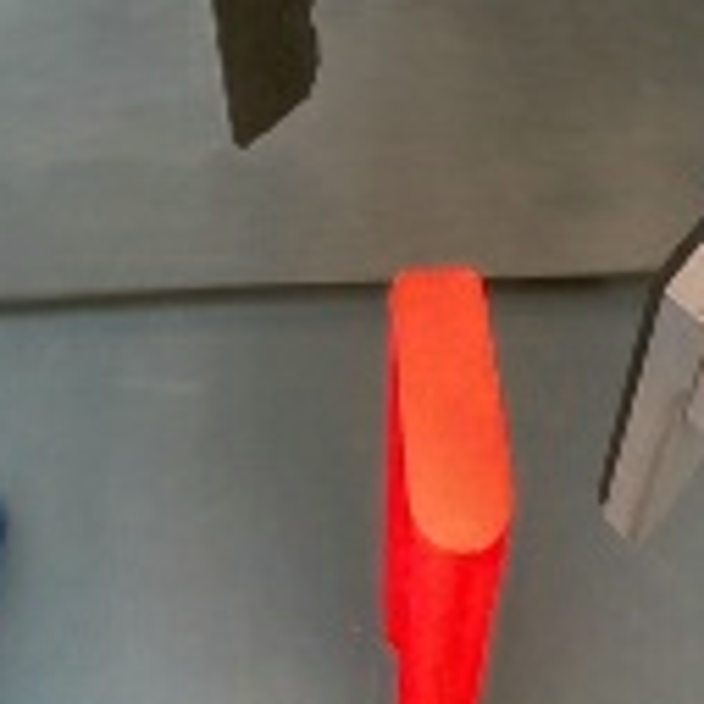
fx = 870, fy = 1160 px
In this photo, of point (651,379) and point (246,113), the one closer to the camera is point (651,379).
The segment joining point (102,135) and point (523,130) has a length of 15 cm.
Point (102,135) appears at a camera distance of 31 cm.
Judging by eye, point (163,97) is 30 cm from the camera.
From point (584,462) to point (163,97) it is 17 cm.
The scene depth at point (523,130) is 31 cm.
